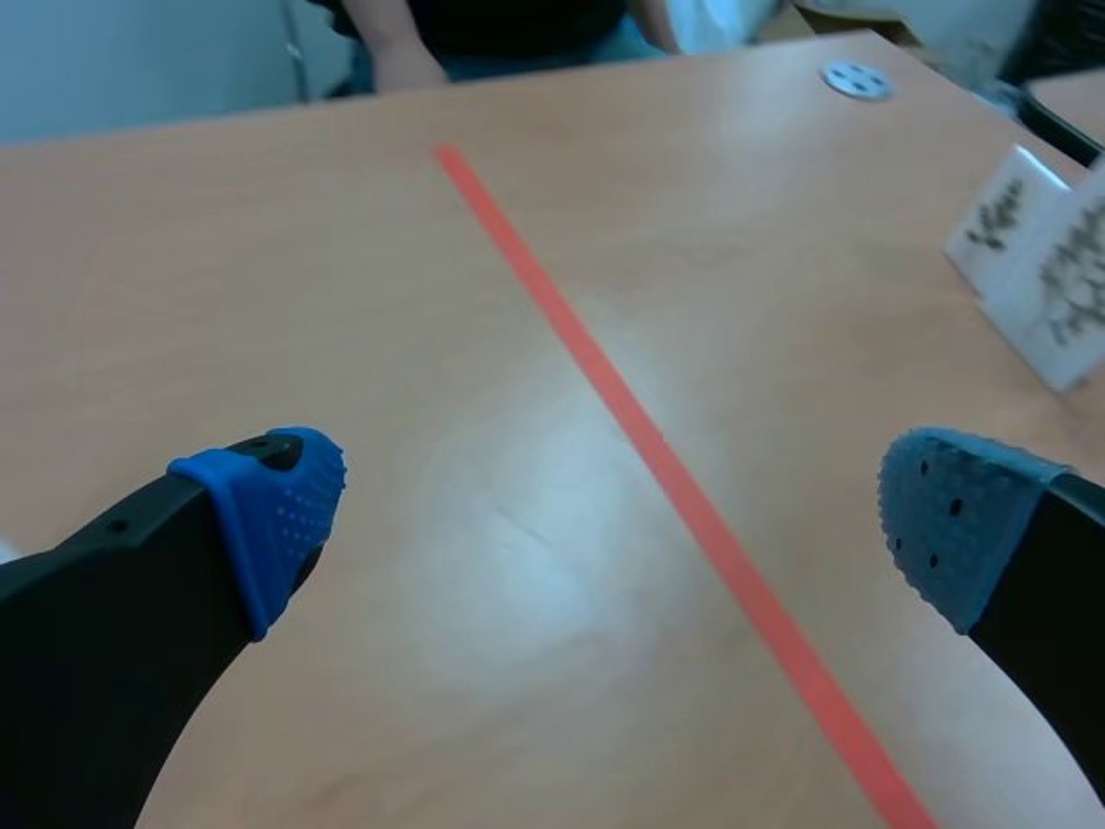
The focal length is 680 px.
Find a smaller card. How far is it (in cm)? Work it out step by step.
Position in the image: (1026, 190)
Opposite edges: (976, 202), (1026, 239)
Size in the image = sqrt((1026 - 976)^2 + (239 - 202)^2) = 62 px
True size: about 4.6 cm
Depth = focal length * true size / size in the image = 680 * 4.6 / 62 = 50.5 cm
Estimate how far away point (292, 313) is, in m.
0.410
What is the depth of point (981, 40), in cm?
196.0
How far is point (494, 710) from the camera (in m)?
0.294
